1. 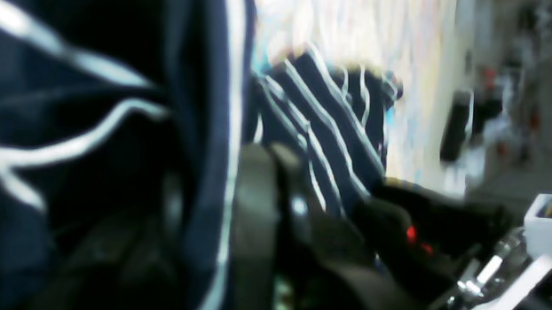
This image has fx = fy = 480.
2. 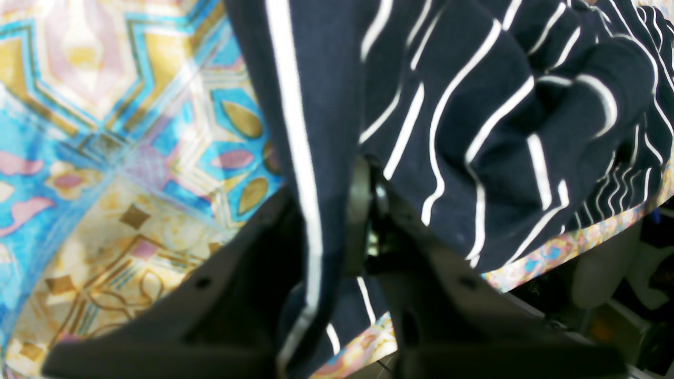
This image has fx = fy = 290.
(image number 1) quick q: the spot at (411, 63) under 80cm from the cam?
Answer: Yes
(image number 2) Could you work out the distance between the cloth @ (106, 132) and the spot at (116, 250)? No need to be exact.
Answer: 4cm
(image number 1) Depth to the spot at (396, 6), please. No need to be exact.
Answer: 54cm
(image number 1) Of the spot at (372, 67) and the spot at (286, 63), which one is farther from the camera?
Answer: The spot at (372, 67)
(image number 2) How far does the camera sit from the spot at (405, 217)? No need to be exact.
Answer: 9cm
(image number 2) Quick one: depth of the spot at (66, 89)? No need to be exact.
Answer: 9cm
